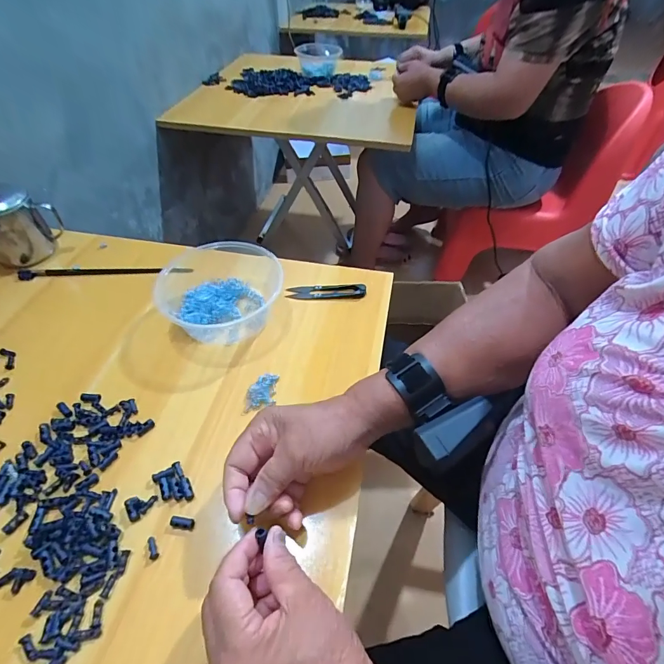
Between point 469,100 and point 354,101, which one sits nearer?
point 469,100

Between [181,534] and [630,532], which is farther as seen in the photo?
[181,534]

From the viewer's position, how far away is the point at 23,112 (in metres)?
0.539

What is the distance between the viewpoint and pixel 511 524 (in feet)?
0.943

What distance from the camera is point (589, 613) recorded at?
188mm

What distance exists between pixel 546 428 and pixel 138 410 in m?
0.362

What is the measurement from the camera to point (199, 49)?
967mm

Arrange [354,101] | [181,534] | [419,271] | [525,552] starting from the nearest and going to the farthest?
1. [525,552]
2. [181,534]
3. [354,101]
4. [419,271]

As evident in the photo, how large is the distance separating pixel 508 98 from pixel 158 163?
0.791 meters

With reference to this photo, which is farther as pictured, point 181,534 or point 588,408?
point 181,534

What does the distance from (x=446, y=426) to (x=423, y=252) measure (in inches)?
44.74

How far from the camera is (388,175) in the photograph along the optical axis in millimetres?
992

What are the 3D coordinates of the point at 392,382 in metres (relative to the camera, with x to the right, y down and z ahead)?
(0.051, 0.042, 0.322)

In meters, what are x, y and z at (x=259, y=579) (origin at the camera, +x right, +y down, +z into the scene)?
(-0.053, 0.179, 0.279)

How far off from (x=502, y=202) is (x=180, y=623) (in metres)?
1.024

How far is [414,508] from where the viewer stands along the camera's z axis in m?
0.789

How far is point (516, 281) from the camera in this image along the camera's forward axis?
0.329 m

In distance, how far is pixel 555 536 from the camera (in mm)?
225

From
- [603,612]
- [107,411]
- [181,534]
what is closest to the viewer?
[603,612]

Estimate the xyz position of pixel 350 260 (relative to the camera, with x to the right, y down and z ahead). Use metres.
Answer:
(0.062, -0.243, 1.312)

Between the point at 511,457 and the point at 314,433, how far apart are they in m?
0.169

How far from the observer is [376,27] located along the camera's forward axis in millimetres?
1530

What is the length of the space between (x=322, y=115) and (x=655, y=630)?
110.9 cm
